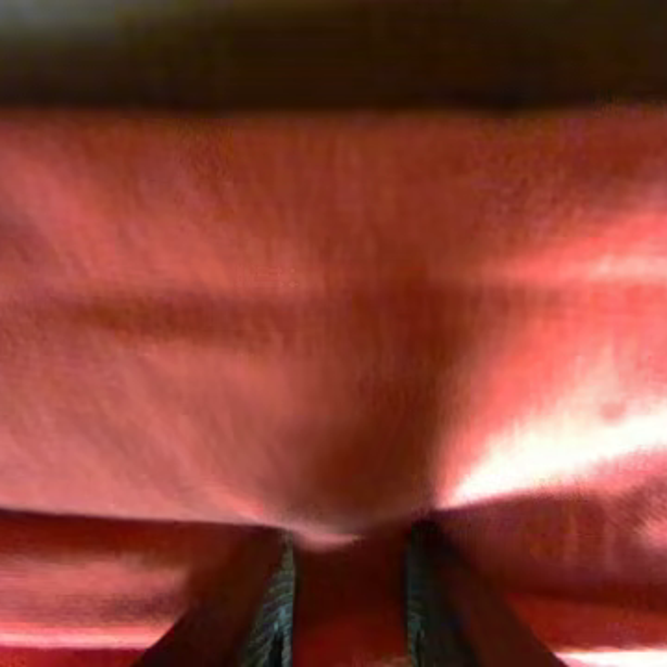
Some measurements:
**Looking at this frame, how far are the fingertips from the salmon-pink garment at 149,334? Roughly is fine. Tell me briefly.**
Looks like 5 centimetres.

